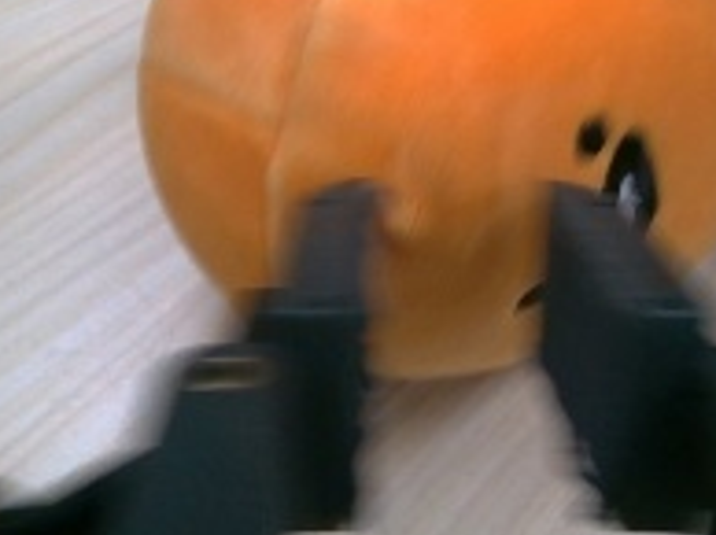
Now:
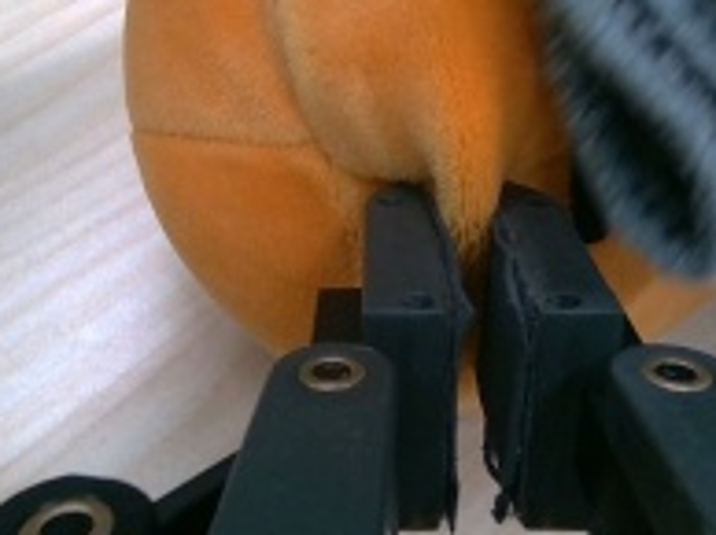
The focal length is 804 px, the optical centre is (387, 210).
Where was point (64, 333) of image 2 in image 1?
[40, 344]
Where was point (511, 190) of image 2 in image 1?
moved
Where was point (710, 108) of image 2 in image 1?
moved
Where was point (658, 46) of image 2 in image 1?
moved
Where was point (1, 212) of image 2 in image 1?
out of view
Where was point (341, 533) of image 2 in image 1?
on the gripper
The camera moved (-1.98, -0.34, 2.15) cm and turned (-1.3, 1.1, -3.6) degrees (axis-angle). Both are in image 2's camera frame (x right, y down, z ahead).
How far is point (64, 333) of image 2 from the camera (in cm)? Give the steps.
In image 1: (40, 344)
Lens distortion: small
With the camera's turn undone = (40, 344) rotated by (1.3, -1.1, 3.6) degrees = (15, 304)
Parallax in x = 15 − 64 = -49 px
Pixels from centre = 15 − 387 = -372 px
Depth = (focal length × move right − pixels from centre × move ahead) / parallax = (804 × (-1.98) − (-372) × 2.15) / (-49) = (-1591.92 − (-799.8)) / (-49) = -792.12 / (-49) = 16.2 cm
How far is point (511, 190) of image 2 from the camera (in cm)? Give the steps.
In image 1: it moved, so can't triangulate
Depth ≈ 9.6 cm
